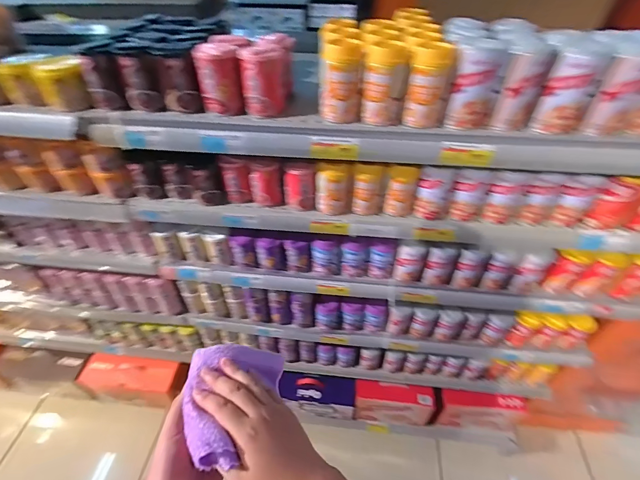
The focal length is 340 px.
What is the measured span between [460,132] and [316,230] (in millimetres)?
324

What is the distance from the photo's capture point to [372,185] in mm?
658

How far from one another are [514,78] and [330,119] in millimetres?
278

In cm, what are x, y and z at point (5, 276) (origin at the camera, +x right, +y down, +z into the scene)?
(-95.0, 10.9, 102.5)

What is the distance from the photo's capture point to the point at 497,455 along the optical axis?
1292mm

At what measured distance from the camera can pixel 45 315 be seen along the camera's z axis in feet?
3.885

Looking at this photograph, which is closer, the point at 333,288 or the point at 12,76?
the point at 12,76

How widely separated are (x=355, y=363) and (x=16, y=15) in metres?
1.500

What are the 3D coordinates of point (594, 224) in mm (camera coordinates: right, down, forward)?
(540, -31, 669)

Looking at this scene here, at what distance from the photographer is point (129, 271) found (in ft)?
3.000

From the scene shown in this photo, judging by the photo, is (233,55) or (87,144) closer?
(233,55)

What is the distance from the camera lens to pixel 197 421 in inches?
14.17

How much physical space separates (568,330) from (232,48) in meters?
1.002

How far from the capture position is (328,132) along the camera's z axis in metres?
0.558

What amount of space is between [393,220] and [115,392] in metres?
1.240

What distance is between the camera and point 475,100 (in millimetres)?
520

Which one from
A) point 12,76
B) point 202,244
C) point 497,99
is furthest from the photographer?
point 202,244

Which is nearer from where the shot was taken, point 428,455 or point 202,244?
point 202,244

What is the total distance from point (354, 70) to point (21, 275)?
111.1 centimetres

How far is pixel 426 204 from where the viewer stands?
66.4 cm

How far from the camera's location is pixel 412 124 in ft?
1.825

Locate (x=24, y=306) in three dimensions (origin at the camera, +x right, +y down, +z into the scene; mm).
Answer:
(-1033, 233, 1186)

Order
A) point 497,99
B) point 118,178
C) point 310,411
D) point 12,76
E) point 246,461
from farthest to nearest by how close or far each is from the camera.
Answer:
1. point 310,411
2. point 118,178
3. point 12,76
4. point 497,99
5. point 246,461
